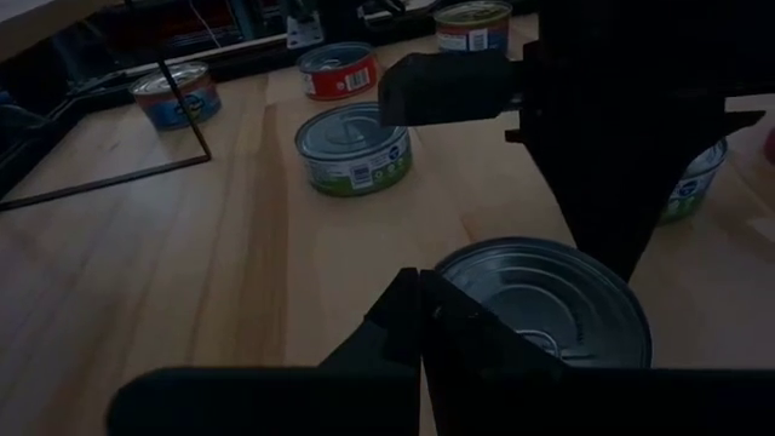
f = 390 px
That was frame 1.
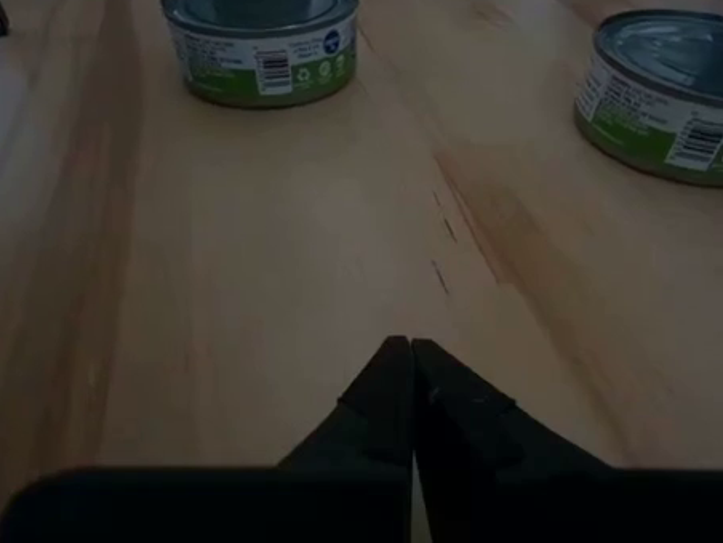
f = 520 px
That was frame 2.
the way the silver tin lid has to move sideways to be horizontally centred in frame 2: left.
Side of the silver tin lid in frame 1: right.
